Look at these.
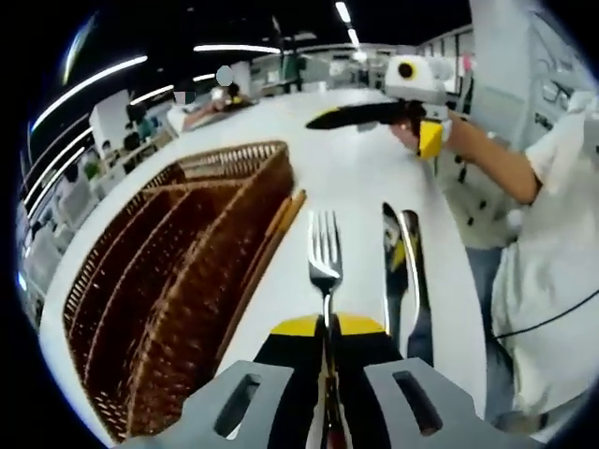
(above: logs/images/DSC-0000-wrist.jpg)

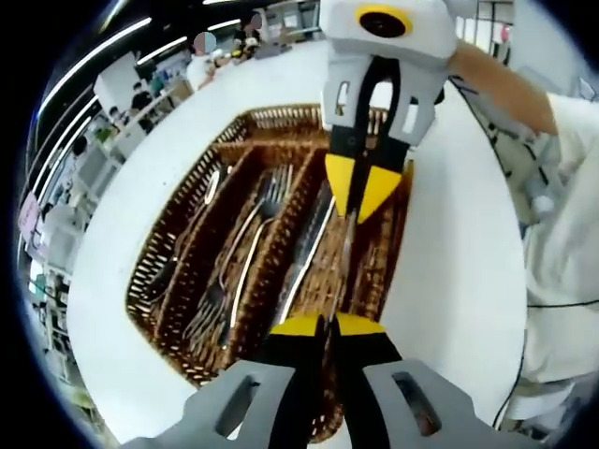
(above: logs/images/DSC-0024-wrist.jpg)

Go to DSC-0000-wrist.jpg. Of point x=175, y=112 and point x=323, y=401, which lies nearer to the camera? point x=323, y=401
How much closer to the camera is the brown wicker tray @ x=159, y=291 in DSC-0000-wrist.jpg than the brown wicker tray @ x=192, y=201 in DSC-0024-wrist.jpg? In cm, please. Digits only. 9.5
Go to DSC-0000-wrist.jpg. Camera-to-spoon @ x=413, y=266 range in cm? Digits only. 14.2
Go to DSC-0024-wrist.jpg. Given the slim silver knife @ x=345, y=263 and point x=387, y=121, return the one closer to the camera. point x=387, y=121
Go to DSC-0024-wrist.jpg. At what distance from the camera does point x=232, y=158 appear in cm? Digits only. 25.1
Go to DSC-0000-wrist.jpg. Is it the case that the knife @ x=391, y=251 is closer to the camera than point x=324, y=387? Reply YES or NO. NO
